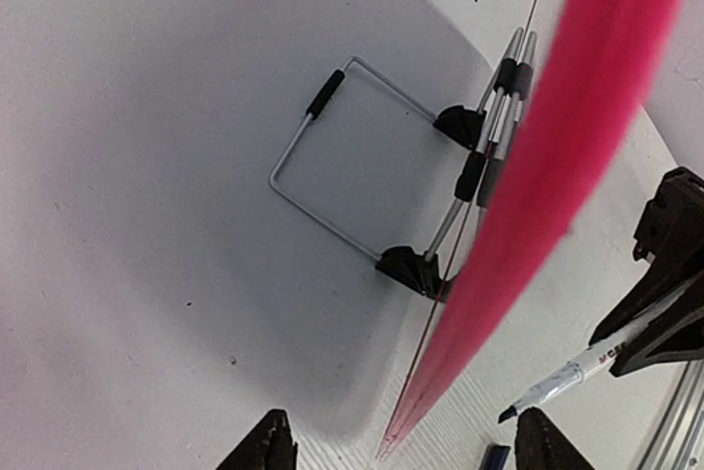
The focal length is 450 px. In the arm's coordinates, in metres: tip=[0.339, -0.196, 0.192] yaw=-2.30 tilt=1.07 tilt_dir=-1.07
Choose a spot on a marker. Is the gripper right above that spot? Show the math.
Marker: at (599, 356)
Spot straight below the gripper: (247, 424)
Error right in the picture ≈ 0.090 m
Error up in the picture ≈ 0.024 m
Picture right, in the arm's axes = (cos(yaw), sin(yaw)) = (cos(-2.30), sin(-2.30)) = (-0.666, -0.746)
Picture up, in the arm's axes = (-sin(yaw), cos(yaw)) = (0.746, -0.666)
Move = error right × picture right + error up × picture up = 0.090 × (-0.666, -0.746) + 0.024 × (0.746, -0.666) = (-0.042, -0.083) m
Target = tip + move = (0.339, -0.196) + (-0.042, -0.083) = (0.297, -0.279) m
Length of the move = √((-0.042)² + (-0.083)²) = 0.093 m
Lined up (within 0.02 m)? 0.093 ≥ 0.02, so no
